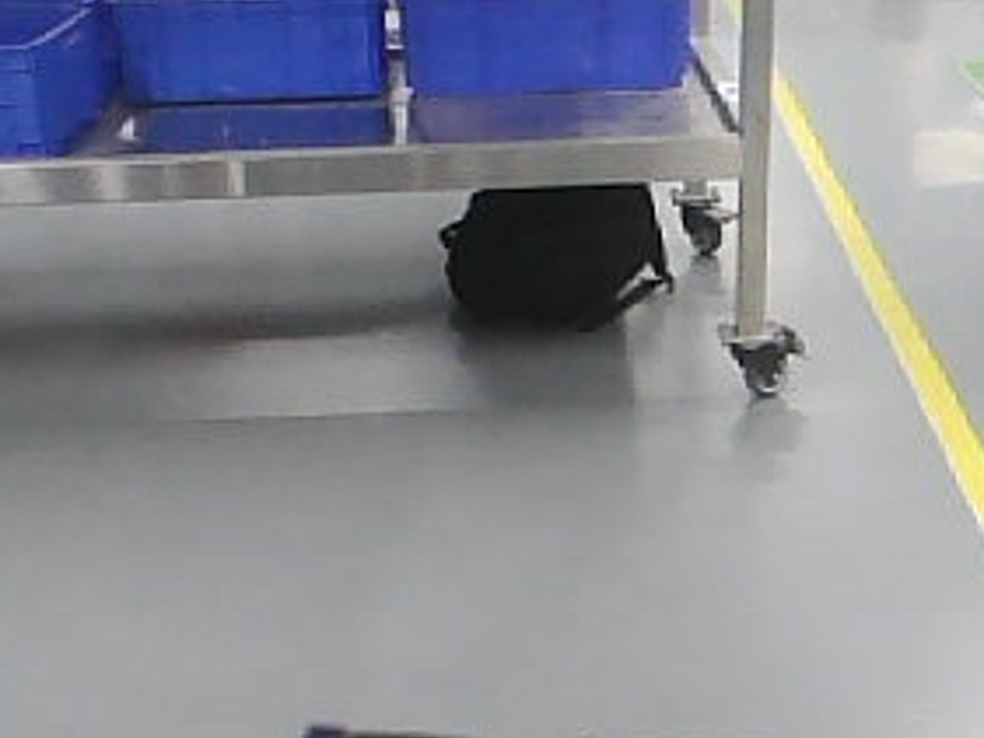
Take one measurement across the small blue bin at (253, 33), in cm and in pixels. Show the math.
Actual size: about 40.2 cm
Endpoints: (121, 38), (384, 30)
Apparent size = sqrt((384 - 121)^2 + (38 - 30)^2) = 263 px
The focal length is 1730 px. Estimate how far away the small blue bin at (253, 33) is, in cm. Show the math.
Depth = focal length * actual size / apparent size = 1730 * 40.2 / 263 = 264.4 cm
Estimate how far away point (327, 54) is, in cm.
265.6
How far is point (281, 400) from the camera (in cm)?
252.2
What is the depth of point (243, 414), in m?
2.485
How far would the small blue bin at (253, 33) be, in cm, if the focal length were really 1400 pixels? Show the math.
Depth = focal length * actual size / apparent size = 1400 * 40.2 / 263 = 214.0 cm
